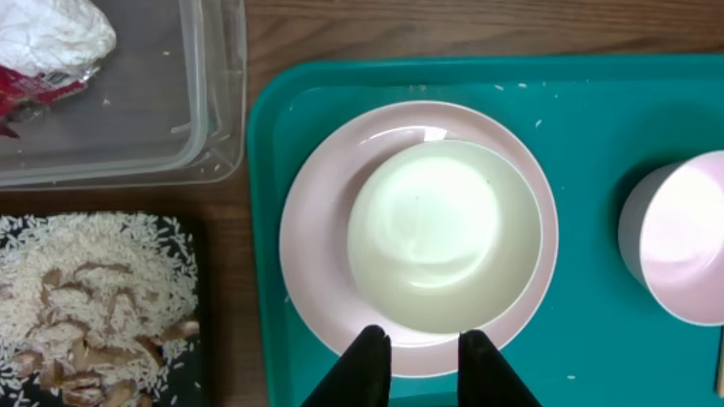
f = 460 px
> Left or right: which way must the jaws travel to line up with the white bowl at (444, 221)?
right
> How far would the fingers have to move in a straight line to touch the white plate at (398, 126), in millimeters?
approx. 214 millimeters
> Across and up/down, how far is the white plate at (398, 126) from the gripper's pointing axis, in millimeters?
left: 17 millimeters, down: 23 millimeters
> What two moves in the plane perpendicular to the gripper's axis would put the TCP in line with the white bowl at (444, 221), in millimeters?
right: 14 millimeters, down: 90 millimeters
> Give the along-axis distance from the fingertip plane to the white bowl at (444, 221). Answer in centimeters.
approx. 20.7 centimeters
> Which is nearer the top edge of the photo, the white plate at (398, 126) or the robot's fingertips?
the white plate at (398, 126)
